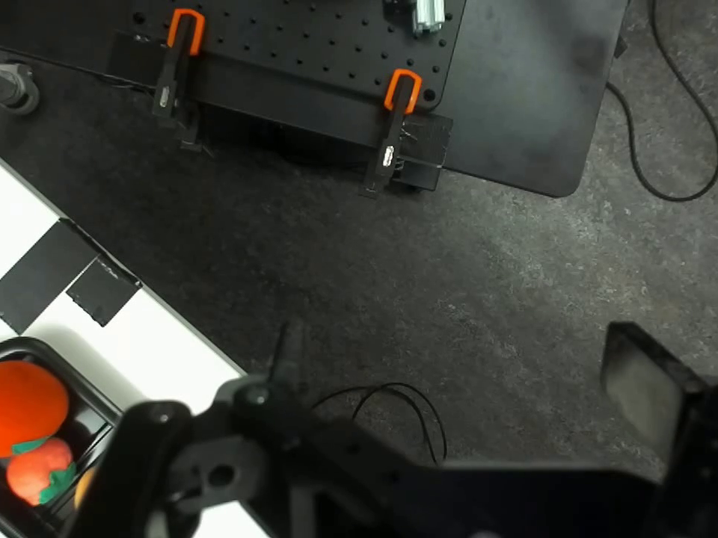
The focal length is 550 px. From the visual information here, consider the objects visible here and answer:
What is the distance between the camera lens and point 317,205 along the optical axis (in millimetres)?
1337

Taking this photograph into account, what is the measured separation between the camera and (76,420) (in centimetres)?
50.3

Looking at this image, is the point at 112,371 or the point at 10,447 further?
the point at 112,371

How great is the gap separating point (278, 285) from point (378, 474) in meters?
1.27

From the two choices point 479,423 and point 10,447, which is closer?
point 10,447

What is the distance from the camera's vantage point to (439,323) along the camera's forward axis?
53.08 inches

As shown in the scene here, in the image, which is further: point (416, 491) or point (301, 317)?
point (301, 317)

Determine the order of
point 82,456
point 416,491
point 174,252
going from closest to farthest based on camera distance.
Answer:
point 416,491 → point 82,456 → point 174,252

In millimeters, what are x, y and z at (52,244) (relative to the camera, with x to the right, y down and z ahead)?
(-289, -23, 512)

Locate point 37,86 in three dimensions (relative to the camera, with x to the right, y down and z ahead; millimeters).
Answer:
(-774, -441, 1309)

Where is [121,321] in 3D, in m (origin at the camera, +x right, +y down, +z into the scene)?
(-0.227, 0.050, 0.520)

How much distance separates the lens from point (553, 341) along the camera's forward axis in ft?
4.46

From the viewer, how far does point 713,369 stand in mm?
1379

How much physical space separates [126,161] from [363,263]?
629 millimetres

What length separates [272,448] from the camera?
0.330 ft

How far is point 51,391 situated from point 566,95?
1.871ft

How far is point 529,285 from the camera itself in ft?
4.44

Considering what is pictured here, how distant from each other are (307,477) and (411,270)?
1260 millimetres

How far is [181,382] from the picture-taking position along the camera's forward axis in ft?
1.72

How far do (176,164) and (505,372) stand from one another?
0.95 meters

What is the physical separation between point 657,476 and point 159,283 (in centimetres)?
132.9

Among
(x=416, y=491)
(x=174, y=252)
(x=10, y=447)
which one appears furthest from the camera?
(x=174, y=252)

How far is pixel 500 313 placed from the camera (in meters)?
1.35
